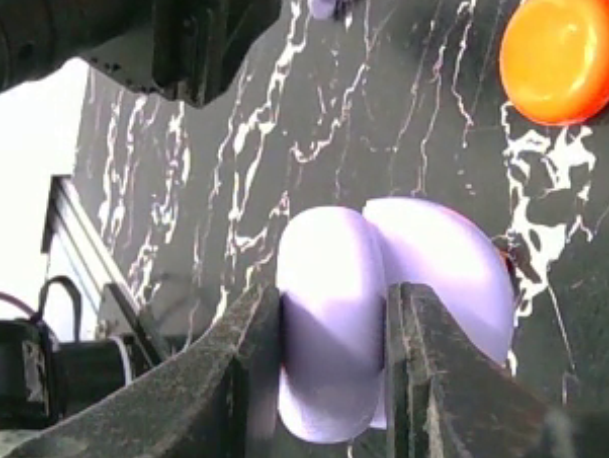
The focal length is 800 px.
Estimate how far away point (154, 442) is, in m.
0.07
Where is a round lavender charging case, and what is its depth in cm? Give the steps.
Location: (440, 270)
Opposite edges: (367, 205), (512, 312)
Apparent size = sqrt((512 - 367)**2 + (312 - 205)**2) = 180 px
True size ~ 3.6 cm
Depth = focal length * true size / apparent size = 800 * 3.6 / 180 = 16.0 cm
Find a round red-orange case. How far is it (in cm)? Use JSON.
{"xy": [565, 51], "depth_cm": 26.4}
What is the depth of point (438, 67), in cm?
35.0
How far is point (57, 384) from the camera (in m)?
0.58
